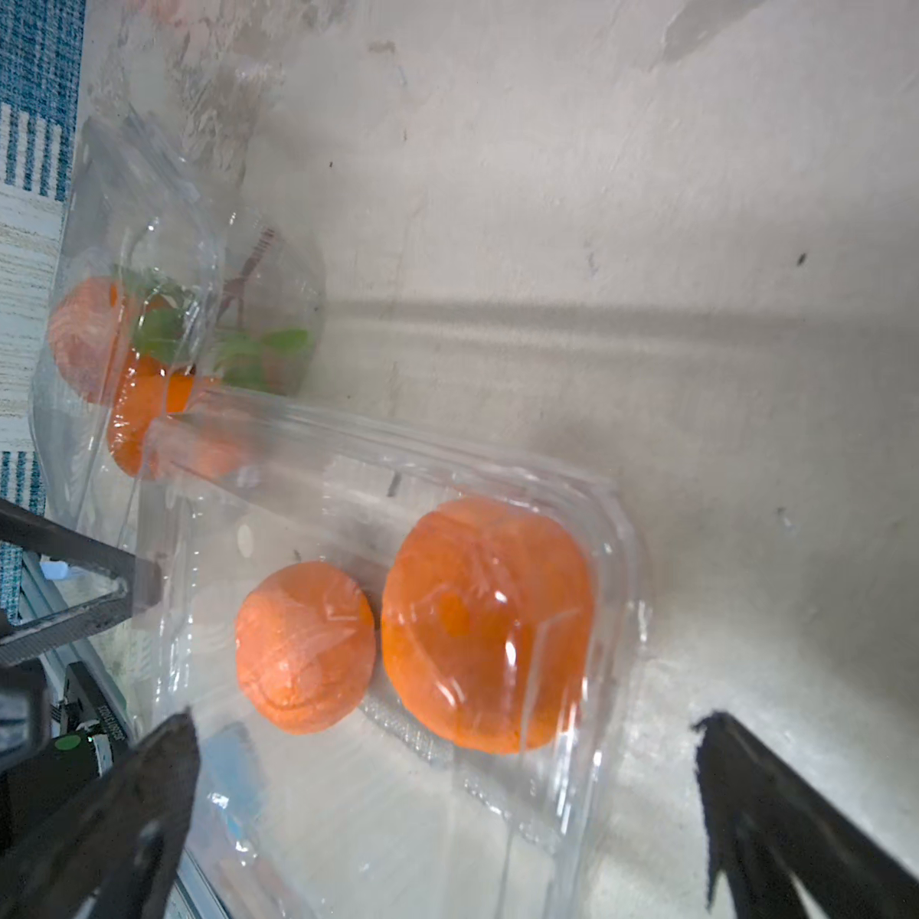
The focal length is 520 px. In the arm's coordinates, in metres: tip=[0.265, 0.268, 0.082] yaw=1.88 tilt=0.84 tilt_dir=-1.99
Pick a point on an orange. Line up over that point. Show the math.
Orange: at (306, 623)
Going straight down, the gripper lands at: (547, 694)
Offset right in the image ≈ -0.101 m
Offset up in the image ≈ -0.001 m
Image right, in the arm's axes = (cos(yaw), sin(yaw)) = (cos(1.88), sin(1.88)) = (-0.304, 0.953)
Image up, in the arm's axes = (-sin(yaw), cos(yaw)) = (-0.953, -0.304)
Move = offset right × image right + offset up × image up = -0.101 × (-0.304, 0.953) + (-0.001) × (-0.953, -0.304) = (0.032, -0.096) m
Target = tip + move = (0.265, 0.268) + (0.032, -0.096) = (0.297, 0.172) m
Distance to move = √(0.032² + (-0.096)²) = 0.101 m
Lined up before moving (within 0.02 m)? 0.101 ≥ 0.02, so no
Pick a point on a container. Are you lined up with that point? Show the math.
Container: at (362, 818)
Going straight down, the gripper lands at: (547, 694)
Offset right in the image ≈ -0.110 m
Offset up in the image ≈ -0.085 m
Image right, in the arm's axes = (cos(yaw), sin(yaw)) = (cos(1.88), sin(1.88)) = (-0.304, 0.953)
Image up, in the arm's axes = (-sin(yaw), cos(yaw)) = (-0.953, -0.304)
Move = offset right × image right + offset up × image up = -0.110 × (-0.304, 0.953) + (-0.085) × (-0.953, -0.304) = (0.114, -0.079) m
Target = tip + move = (0.265, 0.268) + (0.114, -0.079) = (0.379, 0.189) m
Distance to move = √(0.114² + (-0.079)²) = 0.139 m
Lined up (within 0.02 m)? 0.139 ≥ 0.02, so no
